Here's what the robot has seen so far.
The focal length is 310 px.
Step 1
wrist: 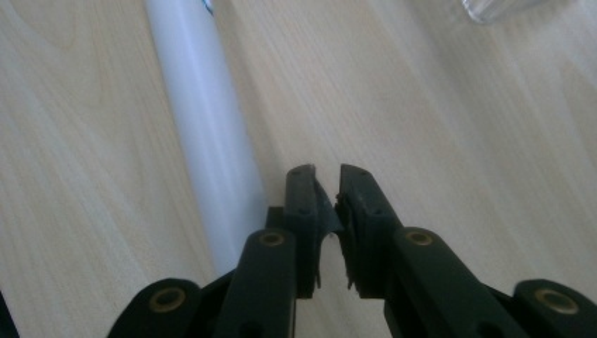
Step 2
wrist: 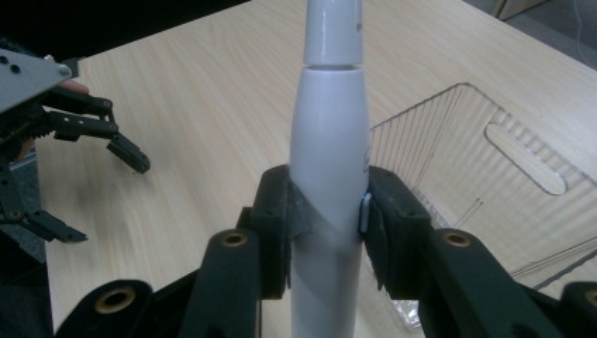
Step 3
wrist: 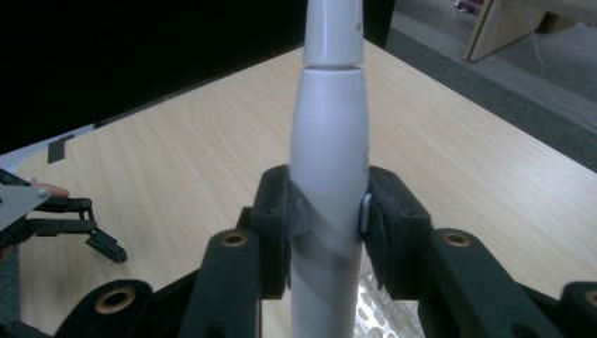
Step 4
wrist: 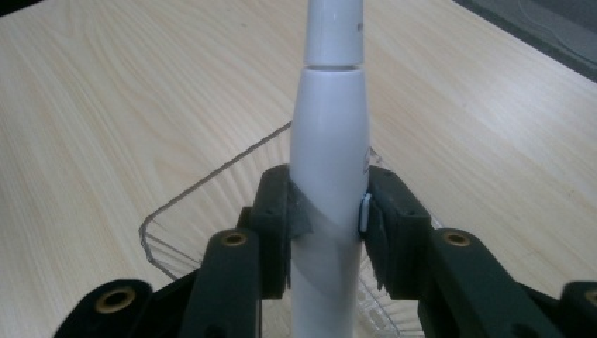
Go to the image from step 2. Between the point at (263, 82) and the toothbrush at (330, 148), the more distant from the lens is the point at (263, 82).
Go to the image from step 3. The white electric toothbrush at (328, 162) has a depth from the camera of 3.3 inches.
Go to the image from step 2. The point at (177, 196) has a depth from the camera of 11.5 inches.
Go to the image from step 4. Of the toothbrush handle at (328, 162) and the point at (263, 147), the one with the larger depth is the point at (263, 147).
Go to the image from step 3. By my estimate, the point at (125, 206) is 14.5 inches from the camera.
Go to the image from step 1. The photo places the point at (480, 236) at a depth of 5.1 inches.
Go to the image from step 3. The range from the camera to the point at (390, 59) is 20.9 inches.
